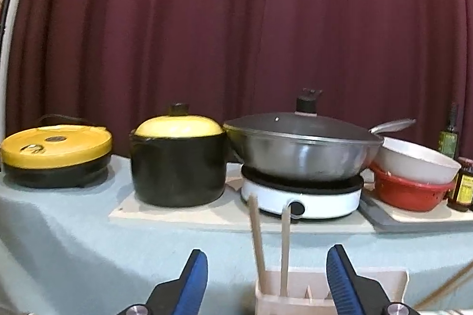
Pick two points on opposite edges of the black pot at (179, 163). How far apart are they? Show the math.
True size ≈ 21.7 cm
Edges: (180, 103), (180, 208)
Size in pixels = 208 − 103 = 105 px
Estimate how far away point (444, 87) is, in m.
0.838
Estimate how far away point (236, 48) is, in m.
0.876
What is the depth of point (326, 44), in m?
0.850
